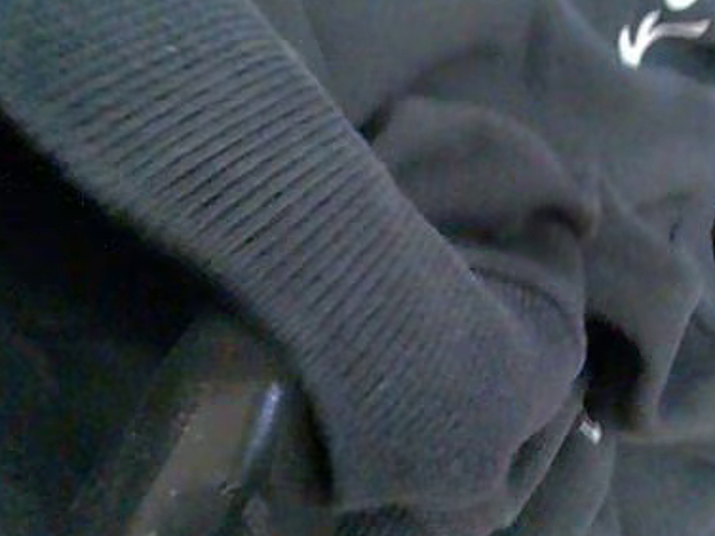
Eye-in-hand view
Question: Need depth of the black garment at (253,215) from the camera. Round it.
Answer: 7 cm.

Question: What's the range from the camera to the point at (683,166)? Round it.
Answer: 16 cm.

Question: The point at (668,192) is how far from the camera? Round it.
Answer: 16 cm.

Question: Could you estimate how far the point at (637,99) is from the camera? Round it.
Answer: 15 cm.

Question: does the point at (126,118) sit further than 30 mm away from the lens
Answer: Yep.

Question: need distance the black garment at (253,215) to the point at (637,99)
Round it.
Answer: 11 cm.

